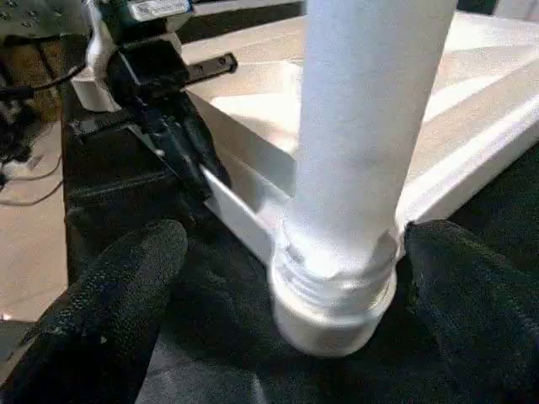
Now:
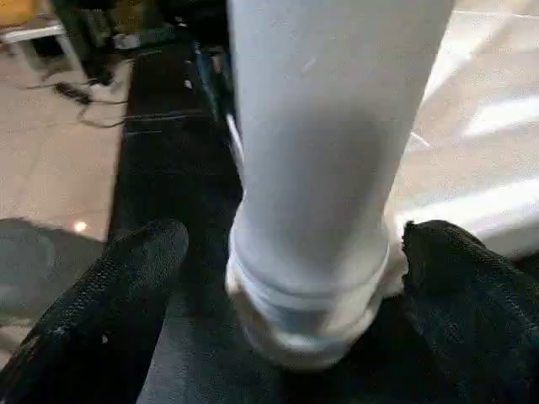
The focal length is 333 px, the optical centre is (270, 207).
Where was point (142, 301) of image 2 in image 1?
on the gripper
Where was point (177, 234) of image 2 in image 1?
on the gripper
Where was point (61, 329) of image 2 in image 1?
on the gripper
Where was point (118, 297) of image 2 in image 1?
on the gripper
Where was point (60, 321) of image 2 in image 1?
on the gripper
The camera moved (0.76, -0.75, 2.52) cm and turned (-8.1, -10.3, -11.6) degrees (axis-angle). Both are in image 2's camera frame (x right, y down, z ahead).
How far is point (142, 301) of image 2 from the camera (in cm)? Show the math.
Match in image 1: it moves with the camera, so can't triangulate
Depth ≈ 7.2 cm
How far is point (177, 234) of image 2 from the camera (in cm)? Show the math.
Match in image 1: it moves with the camera, so can't triangulate
Depth ≈ 9.0 cm
